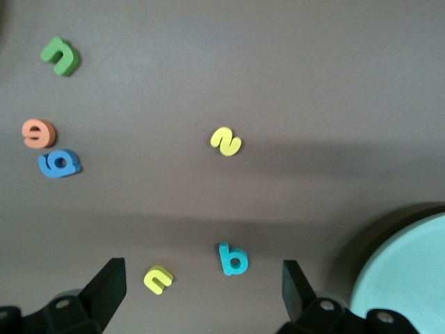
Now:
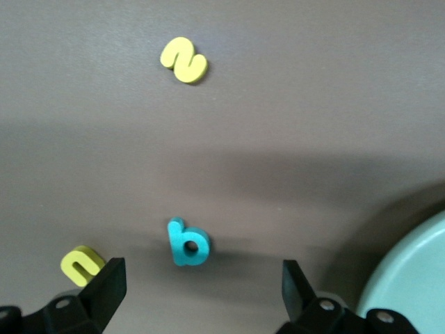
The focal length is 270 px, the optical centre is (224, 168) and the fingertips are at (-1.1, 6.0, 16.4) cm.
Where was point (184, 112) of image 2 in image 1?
[227, 174]
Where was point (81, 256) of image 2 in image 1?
[157, 273]
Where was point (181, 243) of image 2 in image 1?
[228, 260]
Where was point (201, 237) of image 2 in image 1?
[242, 255]
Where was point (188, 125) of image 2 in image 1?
[230, 182]
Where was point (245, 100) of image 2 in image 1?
[268, 163]
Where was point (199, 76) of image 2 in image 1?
[237, 151]
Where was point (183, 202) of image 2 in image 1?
[229, 232]
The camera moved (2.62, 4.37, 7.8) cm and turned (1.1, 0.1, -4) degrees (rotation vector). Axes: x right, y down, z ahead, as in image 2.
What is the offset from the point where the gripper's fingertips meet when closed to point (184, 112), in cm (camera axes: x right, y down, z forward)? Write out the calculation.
Same point in image 1: (227, 174)
Lens distortion: small
Corrected for the turn = (227, 174) rotated by (-1.1, -0.1, 4) degrees = (226, 179)
Disparity in y = 179 − 112 = 67 px
Pixels from centre = 179 − 168 = 11 px
Depth = (focal length × move down − pixels from centre × move ahead) ÷ disparity = (270 × 4.37 − 11 × 7.8) ÷ 67 = (1179.9 − 85.8) ÷ 67 = 1094.1 ÷ 67 = 16.3 cm
Right of the camera = (x − centre x) × depth ÷ focal length = (184 − 224) × 16.3 ÷ 270 = -2.4 cm
Down from the camera = (y − centre y) × depth ÷ focal length = (112 − 168) × 16.3 ÷ 270 = -3.4 cm
From the fingertips = (right, down, depth) − fingertips = (-2.4, -3.4, 16.3) − (-1.1, 6.0, 16.4) = (-1.3, -9.4, -0.1) cm
If I closed now, would that point be between the fingertips? no
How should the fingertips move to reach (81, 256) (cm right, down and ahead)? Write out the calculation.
Same point in image 1: (157, 273)
Lens distortion: small
Corrected for the turn = (157, 273) rotated by (-1.1, -0.1, 4) degrees = (149, 274)
Disparity in x = 149 − 81 = 68 px
Pixels from centre = 149 − 224 = -75 px
Depth = (focal length × move right − pixels from centre × move ahead) ÷ disparity = (270 × 2.62 − (-75) × 7.8) ÷ 68 = (707.4 − (-585)) ÷ 68 = 1292.4 ÷ 68 = 19.0 cm
Right of the camera ≈ -10.2 cm
Down from the camera ≈ 6.3 cm
From the fingertips = (right, down, depth) − fingertips = (-10.2, 6.3, 19.0) − (-1.1, 6.0, 16.4) = (-9.1, 0.3, 2.6) cm
If I closed now, would that point be between the fingertips? no
